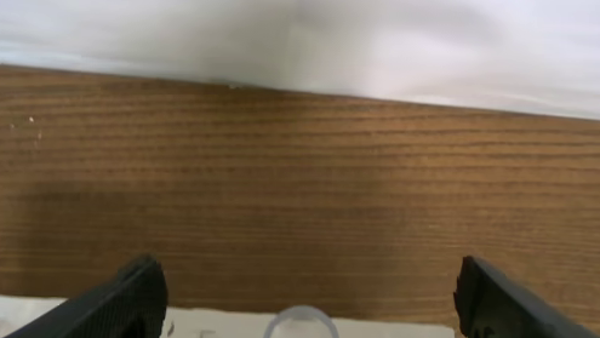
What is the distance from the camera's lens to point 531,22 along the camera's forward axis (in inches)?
8.07

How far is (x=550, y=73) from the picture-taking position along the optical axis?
0.24 meters

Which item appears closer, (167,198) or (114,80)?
(167,198)

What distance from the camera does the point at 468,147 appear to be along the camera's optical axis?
260 mm

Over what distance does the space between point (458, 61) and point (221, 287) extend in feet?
0.62

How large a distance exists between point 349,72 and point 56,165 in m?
0.18

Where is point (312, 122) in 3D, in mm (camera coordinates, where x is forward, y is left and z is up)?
(254, -8, 30)

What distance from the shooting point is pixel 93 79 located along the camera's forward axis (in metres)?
0.25

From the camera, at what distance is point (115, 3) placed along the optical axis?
0.680ft

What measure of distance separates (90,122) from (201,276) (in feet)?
0.38

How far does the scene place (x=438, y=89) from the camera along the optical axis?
260 mm

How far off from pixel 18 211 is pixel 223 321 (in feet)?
0.41

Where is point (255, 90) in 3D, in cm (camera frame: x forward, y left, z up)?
(25.8, 2.9, 5.1)

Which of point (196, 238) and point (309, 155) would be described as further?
point (309, 155)

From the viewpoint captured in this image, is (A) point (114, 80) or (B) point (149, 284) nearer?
(B) point (149, 284)

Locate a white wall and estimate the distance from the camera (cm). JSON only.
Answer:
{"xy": [312, 10], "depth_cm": 20.7}

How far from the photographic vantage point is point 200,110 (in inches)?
9.75

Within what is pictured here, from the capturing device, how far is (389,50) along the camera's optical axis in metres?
0.23
